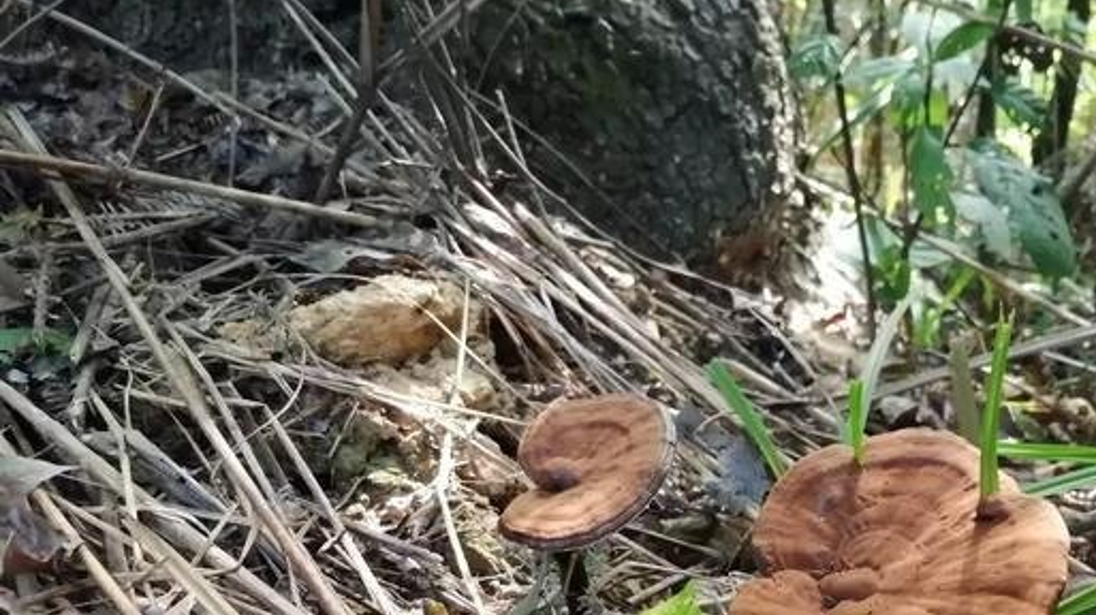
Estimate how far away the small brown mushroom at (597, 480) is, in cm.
53.8
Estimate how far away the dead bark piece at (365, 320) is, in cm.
68.3
